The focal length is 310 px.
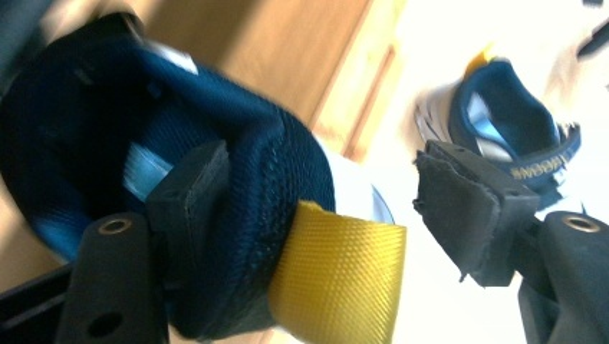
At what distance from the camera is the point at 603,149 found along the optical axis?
324mm

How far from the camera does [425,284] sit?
31.8cm

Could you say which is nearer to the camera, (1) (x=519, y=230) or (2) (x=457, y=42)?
(1) (x=519, y=230)

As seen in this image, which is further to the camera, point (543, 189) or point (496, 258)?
point (543, 189)

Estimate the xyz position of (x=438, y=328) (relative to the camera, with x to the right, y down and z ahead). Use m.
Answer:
(0.133, 0.155, 0.307)

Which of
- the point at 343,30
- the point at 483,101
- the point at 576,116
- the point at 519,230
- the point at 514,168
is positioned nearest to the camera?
the point at 519,230

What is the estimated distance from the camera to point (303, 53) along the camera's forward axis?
0.19 m

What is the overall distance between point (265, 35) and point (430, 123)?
21.1 centimetres

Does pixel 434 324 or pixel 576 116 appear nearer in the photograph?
pixel 434 324

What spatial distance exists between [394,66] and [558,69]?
182 mm

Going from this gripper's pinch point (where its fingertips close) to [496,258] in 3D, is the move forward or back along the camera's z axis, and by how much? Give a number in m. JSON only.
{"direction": "back", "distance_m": 0.032}

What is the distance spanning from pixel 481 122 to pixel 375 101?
4.83 inches

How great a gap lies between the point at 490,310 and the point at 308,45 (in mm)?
302

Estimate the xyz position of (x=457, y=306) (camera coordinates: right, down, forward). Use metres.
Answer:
(0.152, 0.134, 0.309)

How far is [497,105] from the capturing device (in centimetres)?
28.1

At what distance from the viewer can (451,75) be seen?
0.37 m

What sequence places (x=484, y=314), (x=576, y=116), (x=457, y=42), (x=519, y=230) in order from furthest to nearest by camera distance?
(x=457, y=42) → (x=576, y=116) → (x=484, y=314) → (x=519, y=230)

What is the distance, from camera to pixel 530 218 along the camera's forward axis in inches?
2.84

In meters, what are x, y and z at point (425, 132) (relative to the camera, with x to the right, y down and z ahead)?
(0.135, -0.044, 0.346)

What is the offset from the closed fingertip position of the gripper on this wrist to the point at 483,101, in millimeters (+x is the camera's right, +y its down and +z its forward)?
(156, -59, 170)

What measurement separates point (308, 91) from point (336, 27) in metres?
0.04

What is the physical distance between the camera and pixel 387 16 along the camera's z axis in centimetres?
18.5

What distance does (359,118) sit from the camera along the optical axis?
36.9 cm

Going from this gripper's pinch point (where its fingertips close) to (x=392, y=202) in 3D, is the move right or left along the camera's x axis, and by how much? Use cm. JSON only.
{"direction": "right", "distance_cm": 9.3}

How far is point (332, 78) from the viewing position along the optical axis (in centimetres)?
18.1

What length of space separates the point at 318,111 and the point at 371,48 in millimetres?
49

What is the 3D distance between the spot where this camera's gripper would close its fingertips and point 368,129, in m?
0.27
